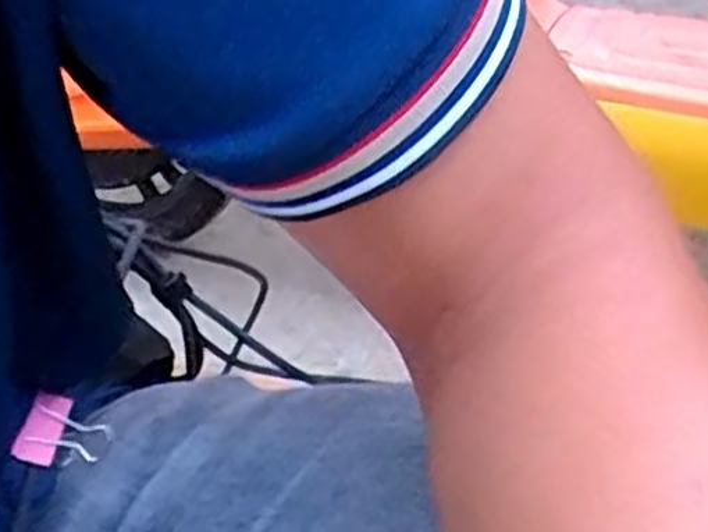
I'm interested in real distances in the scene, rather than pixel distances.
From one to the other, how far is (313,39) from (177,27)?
0.096 ft

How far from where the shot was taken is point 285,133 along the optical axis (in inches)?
7.86

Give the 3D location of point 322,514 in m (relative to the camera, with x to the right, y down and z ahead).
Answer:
(-0.010, 0.077, 0.291)

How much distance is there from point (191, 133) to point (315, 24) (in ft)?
0.117

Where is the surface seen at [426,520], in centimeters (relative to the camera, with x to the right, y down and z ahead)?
(2.1, 7.3, 27.1)

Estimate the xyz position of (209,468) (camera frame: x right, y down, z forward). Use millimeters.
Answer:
(-50, 70, 328)

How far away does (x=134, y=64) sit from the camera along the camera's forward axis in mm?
204

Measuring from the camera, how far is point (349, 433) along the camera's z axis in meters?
0.305

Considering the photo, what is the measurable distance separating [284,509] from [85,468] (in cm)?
8.7

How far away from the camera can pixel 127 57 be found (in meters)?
0.204

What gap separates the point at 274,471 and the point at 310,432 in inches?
0.69

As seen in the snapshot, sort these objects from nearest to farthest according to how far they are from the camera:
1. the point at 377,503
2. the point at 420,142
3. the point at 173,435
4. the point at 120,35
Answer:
the point at 420,142 < the point at 120,35 < the point at 377,503 < the point at 173,435

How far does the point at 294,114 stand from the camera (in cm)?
19.8

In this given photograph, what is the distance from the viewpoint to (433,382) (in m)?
0.207

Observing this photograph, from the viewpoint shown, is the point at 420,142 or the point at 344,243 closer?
the point at 420,142

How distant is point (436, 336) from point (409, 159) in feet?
0.139

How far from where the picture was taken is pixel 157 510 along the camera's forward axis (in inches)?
12.87

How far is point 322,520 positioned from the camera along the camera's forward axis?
290 mm

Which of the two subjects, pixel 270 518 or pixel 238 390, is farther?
pixel 238 390

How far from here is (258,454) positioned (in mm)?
324

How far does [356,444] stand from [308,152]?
13.2 cm

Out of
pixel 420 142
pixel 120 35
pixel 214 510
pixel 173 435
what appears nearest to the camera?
pixel 420 142

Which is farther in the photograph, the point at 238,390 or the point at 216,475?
the point at 238,390
